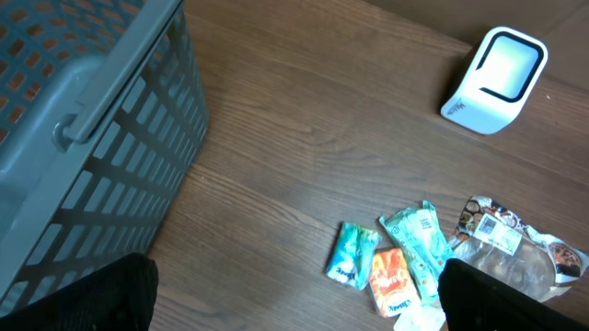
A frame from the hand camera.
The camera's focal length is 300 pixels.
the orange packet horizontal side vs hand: Right
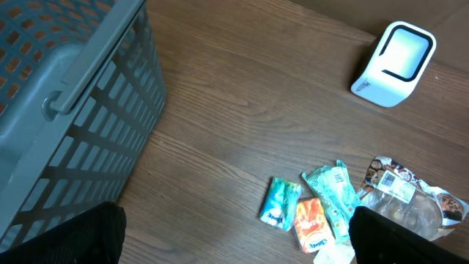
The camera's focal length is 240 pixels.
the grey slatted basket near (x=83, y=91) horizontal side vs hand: Left
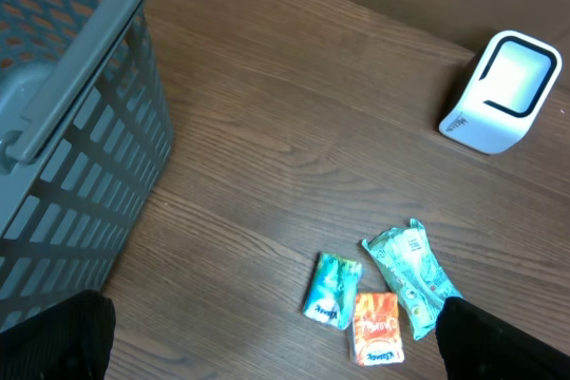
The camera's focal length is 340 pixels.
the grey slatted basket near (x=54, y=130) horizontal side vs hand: Left
